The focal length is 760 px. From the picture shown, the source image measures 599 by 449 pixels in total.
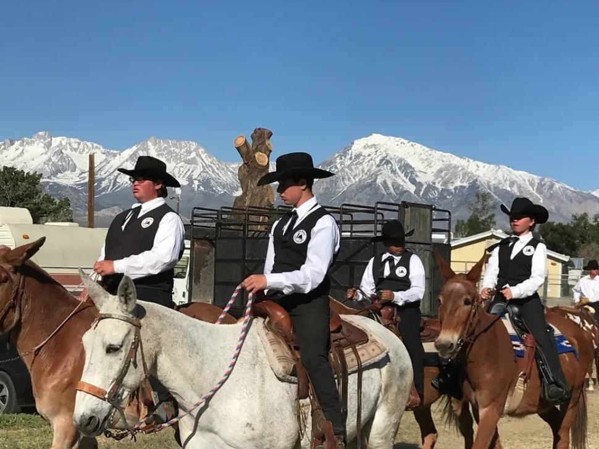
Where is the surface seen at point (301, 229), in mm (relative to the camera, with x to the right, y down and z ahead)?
(14, 31, 4704)

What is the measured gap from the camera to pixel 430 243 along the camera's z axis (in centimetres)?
1435

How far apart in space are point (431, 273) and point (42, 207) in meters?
34.3

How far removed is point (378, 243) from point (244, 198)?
609 cm

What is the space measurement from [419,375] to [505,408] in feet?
2.75

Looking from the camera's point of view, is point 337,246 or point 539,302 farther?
point 539,302

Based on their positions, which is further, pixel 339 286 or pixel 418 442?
pixel 339 286

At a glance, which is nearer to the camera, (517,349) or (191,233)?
(517,349)

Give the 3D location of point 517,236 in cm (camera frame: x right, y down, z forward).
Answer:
(211, 12, 730)

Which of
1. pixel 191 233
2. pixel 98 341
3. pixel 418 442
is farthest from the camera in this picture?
pixel 191 233

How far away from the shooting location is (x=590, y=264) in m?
15.1

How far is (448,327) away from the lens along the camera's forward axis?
6102 millimetres

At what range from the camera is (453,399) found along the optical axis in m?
7.54

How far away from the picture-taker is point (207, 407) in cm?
430

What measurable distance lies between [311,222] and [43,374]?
230 centimetres

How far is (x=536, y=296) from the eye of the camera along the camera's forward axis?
7067mm

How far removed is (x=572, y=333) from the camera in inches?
304

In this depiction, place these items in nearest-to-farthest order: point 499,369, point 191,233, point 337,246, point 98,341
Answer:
point 98,341
point 337,246
point 499,369
point 191,233

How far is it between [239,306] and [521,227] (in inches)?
341

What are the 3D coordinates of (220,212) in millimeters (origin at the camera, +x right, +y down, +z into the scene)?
(-1748, -256, 16746)

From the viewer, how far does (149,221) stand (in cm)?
565

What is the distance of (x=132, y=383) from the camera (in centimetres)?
401

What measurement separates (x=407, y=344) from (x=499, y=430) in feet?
13.9
